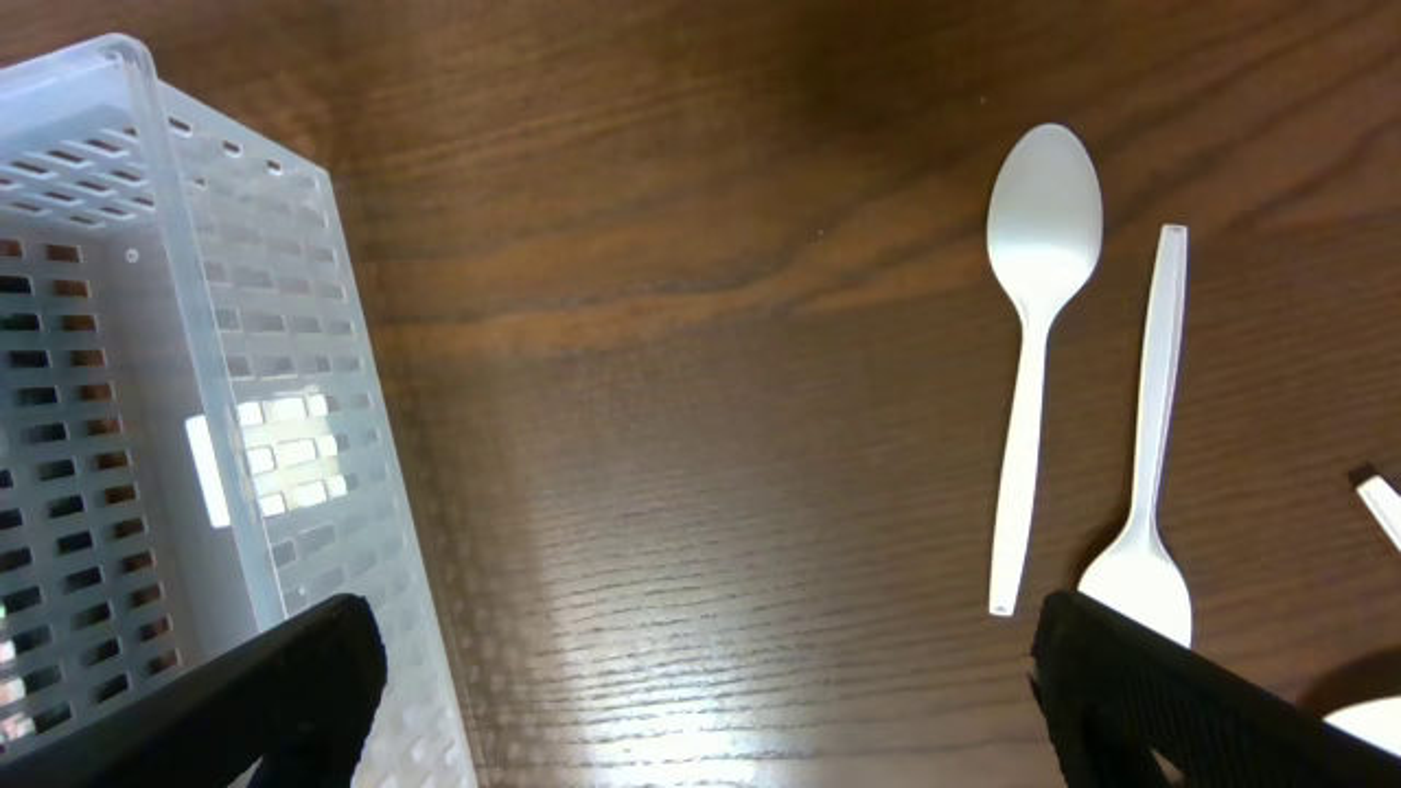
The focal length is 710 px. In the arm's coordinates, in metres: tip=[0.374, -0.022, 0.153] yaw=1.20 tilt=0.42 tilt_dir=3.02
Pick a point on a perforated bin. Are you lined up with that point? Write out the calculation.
Perforated bin: at (206, 506)
Going straight down, the gripper lands at: (747, 477)
Offset right in the image ≈ -0.216 m
Offset up in the image ≈ -0.016 m
Image right, in the arm's axes = (cos(yaw), sin(yaw)) = (cos(1.20), sin(1.20)) = (0.362, 0.932)
Image up, in the arm's axes = (-sin(yaw), cos(yaw)) = (-0.932, 0.362)
Move = offset right · image right + offset up · image up = -0.216 · (0.362, 0.932) + (-0.016) · (-0.932, 0.362) = (-0.063, -0.207) m
New position = tip + move = (0.374, -0.022) + (-0.063, -0.207) = (0.311, -0.229) m
Length of the move = √((-0.063)² + (-0.207)²) = 0.216 m
Lined up (within 0.02 m)? 0.216 ≥ 0.02, so no
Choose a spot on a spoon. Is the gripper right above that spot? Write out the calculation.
Spoon: at (1043, 211)
Going straight down, the gripper lands at: (747, 477)
Offset right in the image ≈ 0.099 m
Offset up in the image ≈ 0.092 m
Image right, in the arm's axes = (cos(yaw), sin(yaw)) = (cos(1.20), sin(1.20)) = (0.362, 0.932)
Image up, in the arm's axes = (-sin(yaw), cos(yaw)) = (-0.932, 0.362)
Move = offset right · image right + offset up · image up = 0.099 · (0.362, 0.932) + 0.092 · (-0.932, 0.362) = (-0.050, 0.126) m
New position = tip + move = (0.374, -0.022) + (-0.050, 0.126) = (0.324, 0.104) m
Length of the move = √((-0.050)² + 0.126²) = 0.136 m
Lined up (within 0.02 m)? 0.136 ≥ 0.02, so no
